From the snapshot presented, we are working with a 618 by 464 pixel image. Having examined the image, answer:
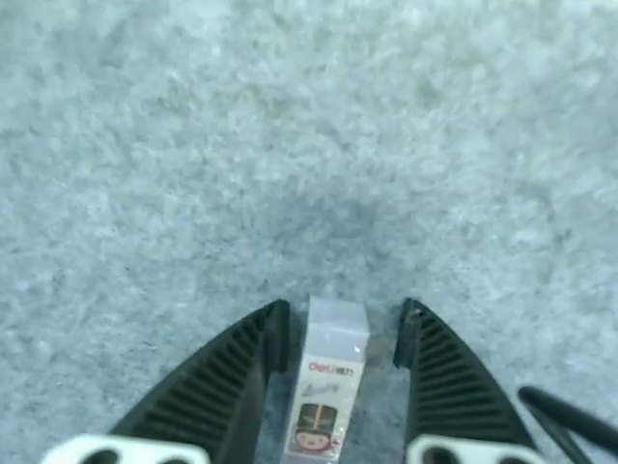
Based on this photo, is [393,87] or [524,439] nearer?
[524,439]

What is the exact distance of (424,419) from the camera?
82 millimetres

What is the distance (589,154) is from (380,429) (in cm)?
9.8

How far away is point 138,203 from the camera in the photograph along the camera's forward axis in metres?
0.113

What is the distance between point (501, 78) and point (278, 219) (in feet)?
0.205

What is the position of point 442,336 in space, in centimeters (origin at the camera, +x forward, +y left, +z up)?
(10.5, -2.9, -2.5)

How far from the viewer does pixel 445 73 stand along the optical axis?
99 mm

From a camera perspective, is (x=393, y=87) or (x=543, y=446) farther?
(x=543, y=446)

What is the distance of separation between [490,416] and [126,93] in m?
0.105

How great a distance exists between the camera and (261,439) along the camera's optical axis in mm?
140

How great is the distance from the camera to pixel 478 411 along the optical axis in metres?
0.084

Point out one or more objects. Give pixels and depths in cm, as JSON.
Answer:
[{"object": "box", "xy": [328, 388], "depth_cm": 10.8}]

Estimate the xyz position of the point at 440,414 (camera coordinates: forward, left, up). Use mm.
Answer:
(84, -23, -35)

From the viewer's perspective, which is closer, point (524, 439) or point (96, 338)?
point (524, 439)

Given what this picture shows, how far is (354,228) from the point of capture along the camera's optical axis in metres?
0.113

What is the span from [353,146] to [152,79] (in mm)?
50

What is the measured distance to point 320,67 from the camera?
0.328 ft

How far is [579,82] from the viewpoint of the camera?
0.325 ft
